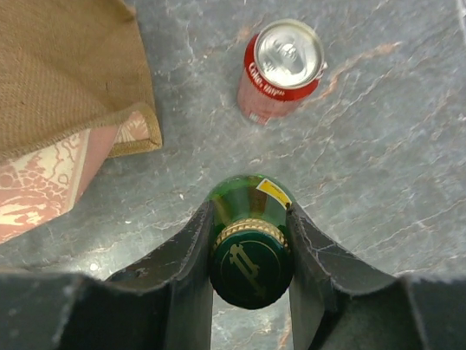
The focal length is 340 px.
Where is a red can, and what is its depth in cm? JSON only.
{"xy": [285, 64], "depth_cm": 25.6}
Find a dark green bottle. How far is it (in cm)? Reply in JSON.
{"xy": [250, 261], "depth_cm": 11.2}
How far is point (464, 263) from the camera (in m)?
0.387
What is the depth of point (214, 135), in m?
0.359
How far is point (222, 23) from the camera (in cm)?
36.7
